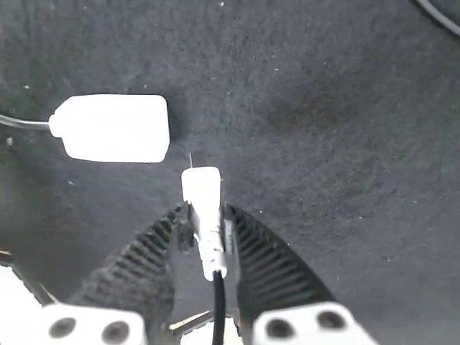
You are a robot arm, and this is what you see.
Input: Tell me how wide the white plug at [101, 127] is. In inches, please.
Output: 1.3 inches
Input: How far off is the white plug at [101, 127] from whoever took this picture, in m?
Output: 0.154 meters
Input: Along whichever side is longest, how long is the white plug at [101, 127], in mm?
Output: 57 millimeters
